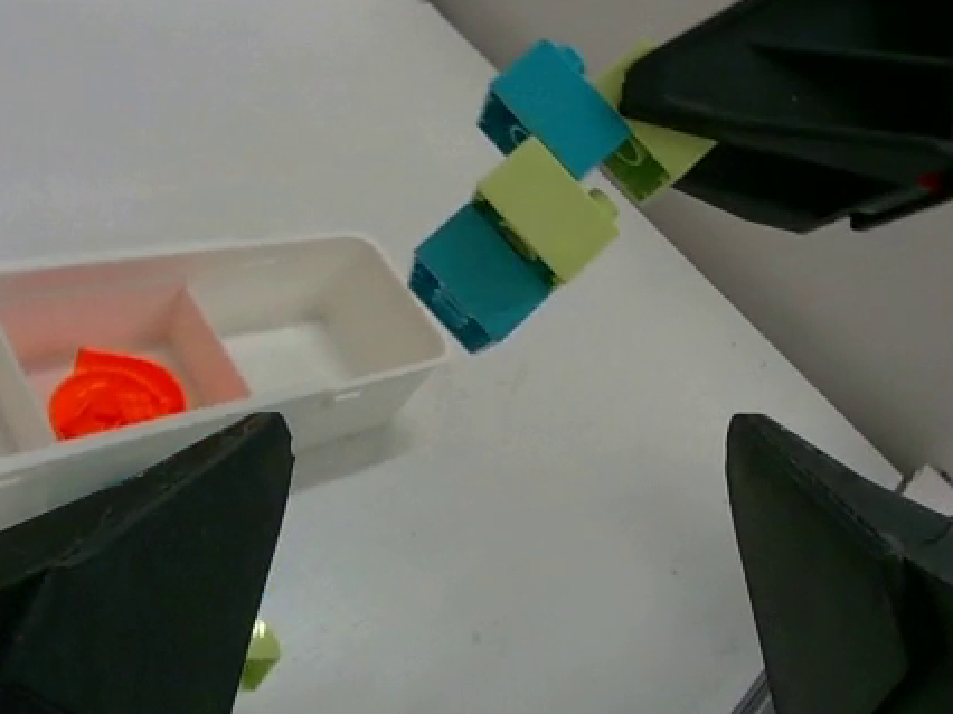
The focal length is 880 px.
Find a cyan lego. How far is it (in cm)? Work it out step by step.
Location: (470, 278)
Edge pixels: (431, 235), (520, 323)
Size in the image = √((520 − 431)² + (323 − 235)²) = 125 px
Real size ≈ 2.9 cm
Depth = focal length × real size ÷ size in the image = 880 × 2.9 ÷ 125 = 20.4 cm
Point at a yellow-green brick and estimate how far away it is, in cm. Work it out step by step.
Location: (560, 222)
Edge pixels: (502, 162), (597, 257)
Size in the image = √((597 − 502)² + (257 − 162)²) = 134 px
Real size ≈ 3.0 cm
Depth = focal length × real size ÷ size in the image = 880 × 3.0 ÷ 134 = 19.7 cm
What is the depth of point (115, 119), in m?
0.539
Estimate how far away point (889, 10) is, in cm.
21.3
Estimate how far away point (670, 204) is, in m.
0.869
